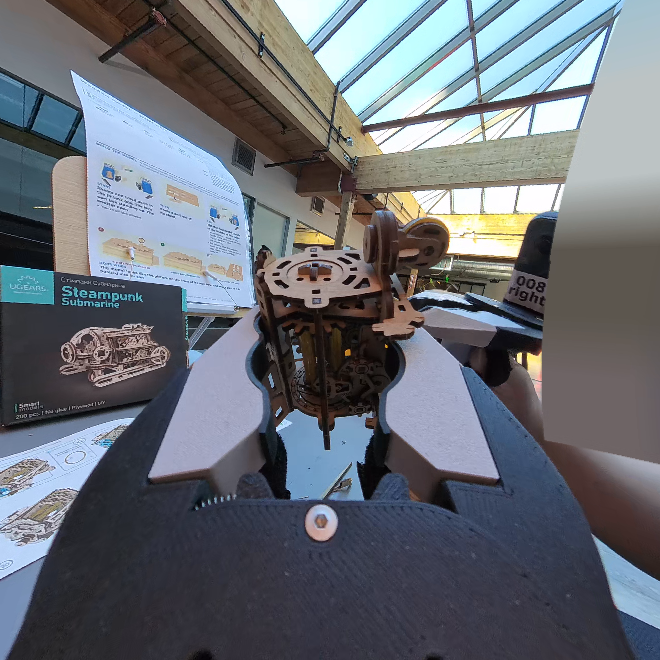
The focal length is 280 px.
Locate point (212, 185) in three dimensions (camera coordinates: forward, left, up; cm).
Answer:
(58.7, 24.8, 30.5)

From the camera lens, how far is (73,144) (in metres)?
3.053

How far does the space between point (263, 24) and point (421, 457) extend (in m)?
4.553

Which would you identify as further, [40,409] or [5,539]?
[40,409]

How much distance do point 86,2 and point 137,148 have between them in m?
4.259

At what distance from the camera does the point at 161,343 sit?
415 mm

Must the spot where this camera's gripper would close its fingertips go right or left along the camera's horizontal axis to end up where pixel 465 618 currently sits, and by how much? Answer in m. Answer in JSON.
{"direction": "right", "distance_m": 0.020}

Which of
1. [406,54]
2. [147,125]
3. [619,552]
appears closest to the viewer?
[619,552]

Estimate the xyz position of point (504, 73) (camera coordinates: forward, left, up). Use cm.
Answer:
(494.9, -311.2, 458.7)

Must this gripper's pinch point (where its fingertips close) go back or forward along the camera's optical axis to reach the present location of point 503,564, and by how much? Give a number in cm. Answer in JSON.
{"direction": "back", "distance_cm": 10.8}

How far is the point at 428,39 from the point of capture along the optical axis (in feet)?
13.394

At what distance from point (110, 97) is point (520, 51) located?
6.837m

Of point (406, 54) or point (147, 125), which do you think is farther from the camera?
point (406, 54)

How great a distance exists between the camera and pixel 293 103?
11.811ft

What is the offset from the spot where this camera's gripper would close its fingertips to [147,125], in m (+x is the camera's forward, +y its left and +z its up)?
(0.396, 0.361, 0.391)

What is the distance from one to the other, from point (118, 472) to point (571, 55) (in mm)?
7946

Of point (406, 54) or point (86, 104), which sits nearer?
point (86, 104)

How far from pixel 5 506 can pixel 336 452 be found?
0.305 metres

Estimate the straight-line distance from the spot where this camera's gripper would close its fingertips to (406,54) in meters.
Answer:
5.949

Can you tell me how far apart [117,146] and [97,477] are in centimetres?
58.8

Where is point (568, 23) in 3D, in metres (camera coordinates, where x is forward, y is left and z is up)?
(4.330, -3.733, 4.787)

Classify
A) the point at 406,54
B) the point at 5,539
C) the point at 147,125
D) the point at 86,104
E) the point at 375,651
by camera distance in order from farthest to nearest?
the point at 406,54, the point at 147,125, the point at 86,104, the point at 5,539, the point at 375,651

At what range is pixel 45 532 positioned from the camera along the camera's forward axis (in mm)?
202

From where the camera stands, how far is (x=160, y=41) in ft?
10.374

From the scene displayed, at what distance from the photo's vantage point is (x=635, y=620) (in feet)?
1.082

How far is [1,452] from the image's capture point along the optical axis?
0.881ft

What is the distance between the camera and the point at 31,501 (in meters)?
0.223
